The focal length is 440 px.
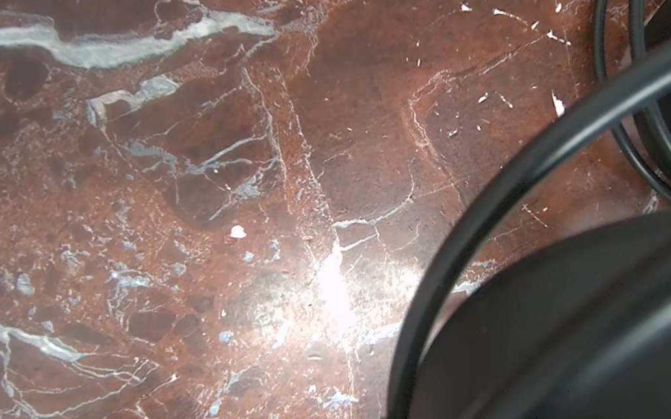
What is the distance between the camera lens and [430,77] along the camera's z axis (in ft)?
0.66

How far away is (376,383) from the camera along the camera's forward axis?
9.04 inches

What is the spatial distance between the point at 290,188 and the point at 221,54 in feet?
0.20

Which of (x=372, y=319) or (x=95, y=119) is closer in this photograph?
(x=95, y=119)

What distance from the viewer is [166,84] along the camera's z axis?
195 millimetres

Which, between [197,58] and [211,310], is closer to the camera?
[197,58]

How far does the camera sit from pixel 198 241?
0.687 ft

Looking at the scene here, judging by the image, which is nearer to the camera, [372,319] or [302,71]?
[302,71]

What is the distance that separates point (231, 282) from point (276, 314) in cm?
2.6

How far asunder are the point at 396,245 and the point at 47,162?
15.1 cm

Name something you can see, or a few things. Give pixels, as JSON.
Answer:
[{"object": "cable", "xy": [578, 127]}]

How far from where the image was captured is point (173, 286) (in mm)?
213

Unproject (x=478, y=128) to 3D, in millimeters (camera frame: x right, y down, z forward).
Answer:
(71, -37, 207)

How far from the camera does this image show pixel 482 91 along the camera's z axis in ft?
0.67

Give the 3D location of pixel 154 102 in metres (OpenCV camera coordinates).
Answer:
(-0.073, -0.042, 0.196)

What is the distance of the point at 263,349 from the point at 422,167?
113mm

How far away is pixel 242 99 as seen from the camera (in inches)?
7.80

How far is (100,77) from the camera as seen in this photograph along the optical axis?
19.3 cm
